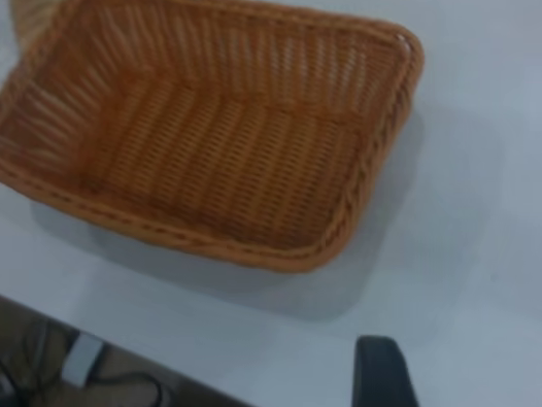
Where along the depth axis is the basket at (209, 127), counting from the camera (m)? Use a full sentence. The range from the camera to the basket at (209, 127) is 0.53 meters.
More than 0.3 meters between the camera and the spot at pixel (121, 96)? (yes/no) Yes.
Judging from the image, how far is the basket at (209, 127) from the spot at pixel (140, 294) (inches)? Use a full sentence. The actual distance between the basket at (209, 127) and the spot at pixel (140, 294) is close to 6 inches.
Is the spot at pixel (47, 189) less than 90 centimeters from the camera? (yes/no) Yes.
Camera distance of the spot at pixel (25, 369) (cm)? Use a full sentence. In camera coordinates, the spot at pixel (25, 369) has a depth of 135 centimeters.
